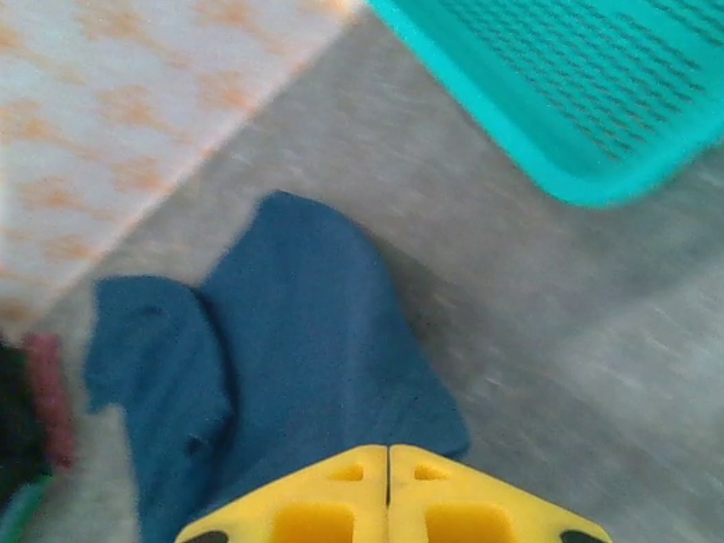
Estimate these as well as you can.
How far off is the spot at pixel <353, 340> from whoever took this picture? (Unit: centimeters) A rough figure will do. around 40 centimetres
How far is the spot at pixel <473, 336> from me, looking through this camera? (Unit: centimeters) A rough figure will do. around 37 centimetres
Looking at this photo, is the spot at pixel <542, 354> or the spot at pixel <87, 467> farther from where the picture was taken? the spot at pixel <87, 467>
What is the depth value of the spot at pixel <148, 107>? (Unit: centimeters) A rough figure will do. around 54 centimetres
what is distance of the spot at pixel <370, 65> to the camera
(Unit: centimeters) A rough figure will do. around 49 centimetres
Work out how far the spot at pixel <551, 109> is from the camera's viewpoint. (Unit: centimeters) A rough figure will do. around 38 centimetres
